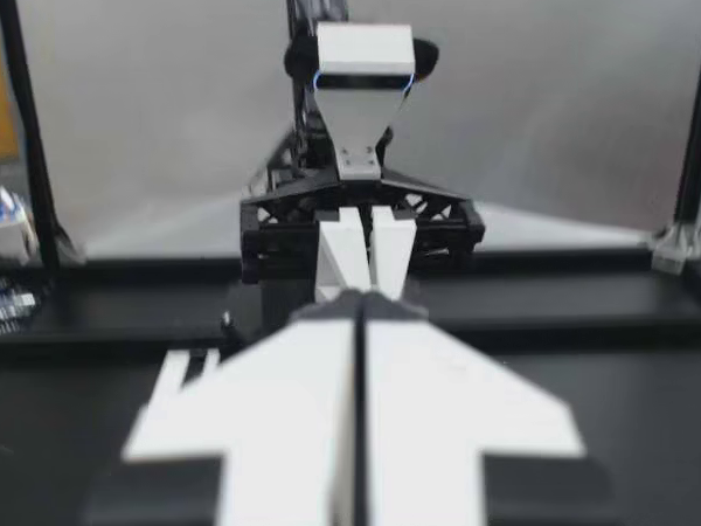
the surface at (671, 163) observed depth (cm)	91
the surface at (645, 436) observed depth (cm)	58
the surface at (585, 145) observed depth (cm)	91
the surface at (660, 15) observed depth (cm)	83
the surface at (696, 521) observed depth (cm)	49
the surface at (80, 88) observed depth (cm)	84
